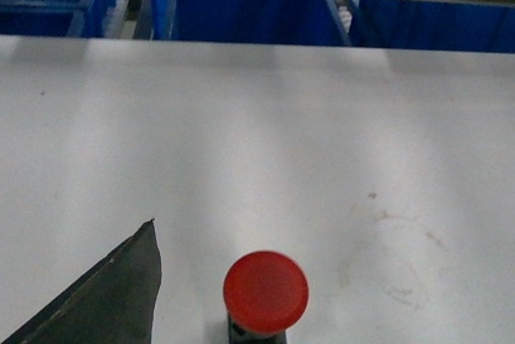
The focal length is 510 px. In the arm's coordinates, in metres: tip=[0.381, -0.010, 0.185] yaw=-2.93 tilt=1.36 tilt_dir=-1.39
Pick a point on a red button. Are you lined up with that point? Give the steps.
Red button: pixel (263, 292)
Spot straight below the gripper: below the picture
Gap right in the picture: about -0.016 m
Gap up in the picture: about 0.061 m
Picture right, in the arm's axes = (cos(yaw), sin(yaw)) = (cos(-2.93), sin(-2.93)) = (-0.978, -0.210)
Picture up, in the arm's axes = (-sin(yaw), cos(yaw)) = (0.210, -0.978)
Move = gap right * picture right + gap up * picture up = -0.016 * (-0.978, -0.210) + 0.061 * (0.210, -0.978) = (0.028, -0.056) m
Target = tip + move = (0.381, -0.010) + (0.028, -0.056) = (0.409, -0.066) m
Length of the move = sqrt(0.028^2 + (-0.056)^2) = 0.063 m
Lined up (within 0.02 m)? 0.063 >= 0.02, so no
